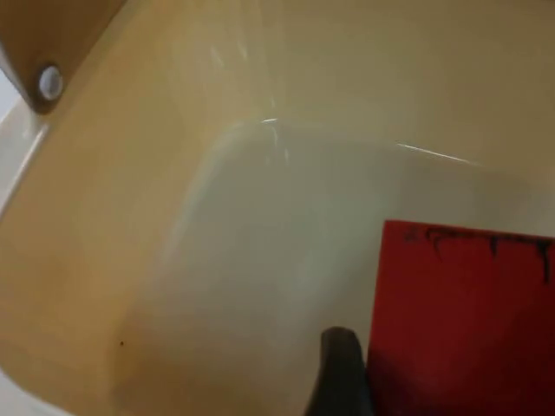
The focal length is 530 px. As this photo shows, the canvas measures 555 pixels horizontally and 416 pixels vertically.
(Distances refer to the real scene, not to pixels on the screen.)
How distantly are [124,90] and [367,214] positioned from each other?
153mm

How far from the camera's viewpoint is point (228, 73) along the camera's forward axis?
0.301 metres

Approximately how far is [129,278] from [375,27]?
18.1cm

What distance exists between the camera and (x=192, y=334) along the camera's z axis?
282 millimetres

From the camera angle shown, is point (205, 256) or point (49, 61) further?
point (205, 256)

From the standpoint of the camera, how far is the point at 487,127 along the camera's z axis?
291 mm

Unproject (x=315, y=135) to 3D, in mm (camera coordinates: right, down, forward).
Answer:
(24, -55, 333)

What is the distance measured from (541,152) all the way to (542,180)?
2.3cm

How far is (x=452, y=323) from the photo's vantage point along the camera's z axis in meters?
0.110

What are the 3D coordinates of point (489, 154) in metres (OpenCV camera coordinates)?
(0.122, -0.039, 0.306)

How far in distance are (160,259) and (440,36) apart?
0.185 m

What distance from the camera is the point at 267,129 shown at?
340 mm

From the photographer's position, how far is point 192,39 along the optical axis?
0.908 feet

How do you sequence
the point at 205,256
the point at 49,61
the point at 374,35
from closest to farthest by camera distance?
1. the point at 49,61
2. the point at 374,35
3. the point at 205,256

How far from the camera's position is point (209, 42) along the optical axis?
0.283 metres

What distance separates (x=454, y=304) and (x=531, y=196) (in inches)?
9.52

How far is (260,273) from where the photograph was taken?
0.303m

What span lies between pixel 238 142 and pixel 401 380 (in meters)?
0.248

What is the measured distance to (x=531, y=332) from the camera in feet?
0.349

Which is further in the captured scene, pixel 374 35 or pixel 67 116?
pixel 374 35

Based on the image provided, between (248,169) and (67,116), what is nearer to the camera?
(67,116)

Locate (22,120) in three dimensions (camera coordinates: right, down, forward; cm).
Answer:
(-10.0, -4.0, 21.0)

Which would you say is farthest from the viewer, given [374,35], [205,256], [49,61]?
[205,256]
